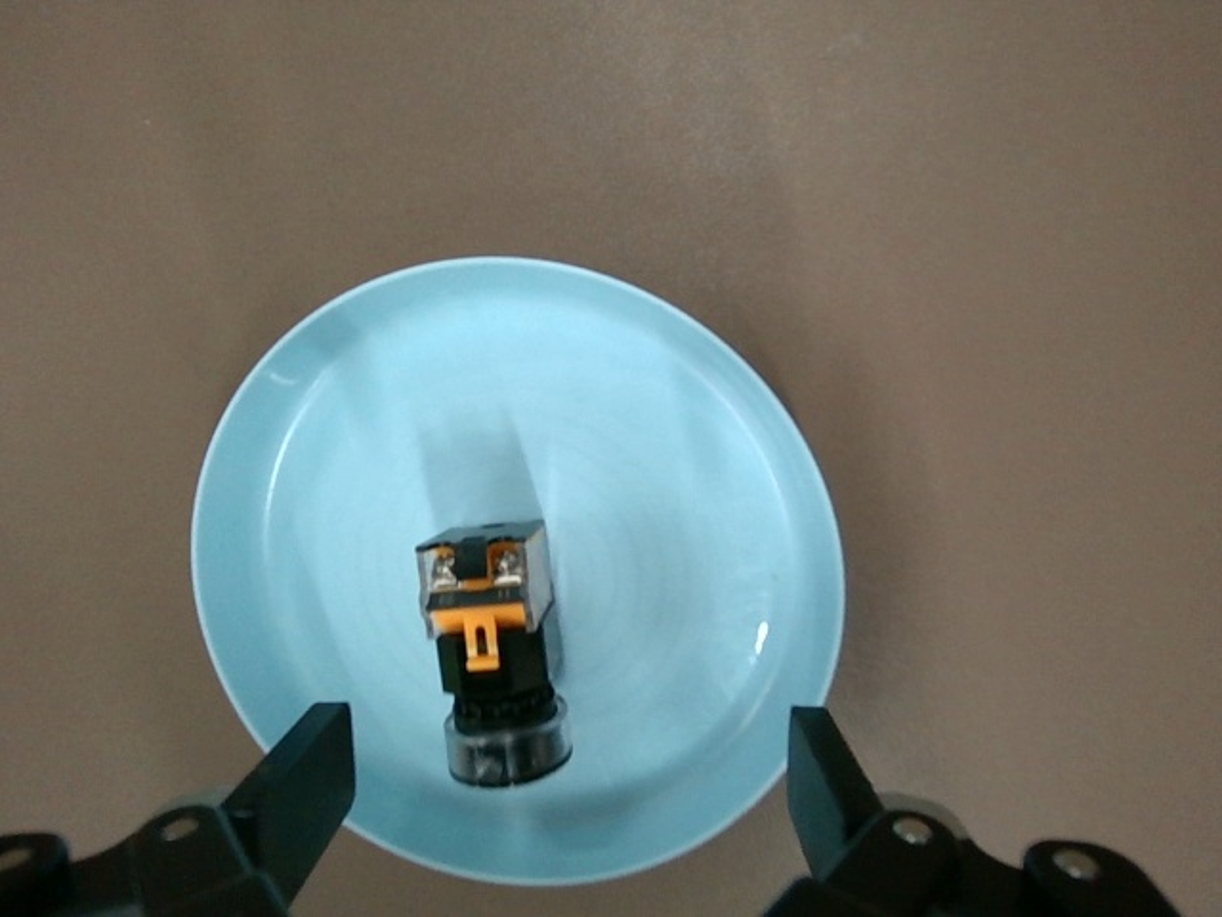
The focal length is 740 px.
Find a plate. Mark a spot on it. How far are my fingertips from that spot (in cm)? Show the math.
Where the fingertips would meet: pixel (570, 746), depth ≈ 16.4 cm
Plate: pixel (289, 480), depth ≈ 22.2 cm
Forward = object depth - fingertip depth = 22.2 - 16.4 = 5.8 cm
Right of the fingertips ≈ -8.8 cm
Down from the fingertips ≈ -5.8 cm
Straight-line distance = sqrt(forward^2 + right^2 + down^2) = sqrt(5.8^2 + (-8.8)^2 + (-5.8)^2) = 12.0 cm
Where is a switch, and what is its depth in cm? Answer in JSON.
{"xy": [493, 640], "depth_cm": 19.2}
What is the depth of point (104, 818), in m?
0.260
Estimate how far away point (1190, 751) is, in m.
0.220
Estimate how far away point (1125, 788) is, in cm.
22.4
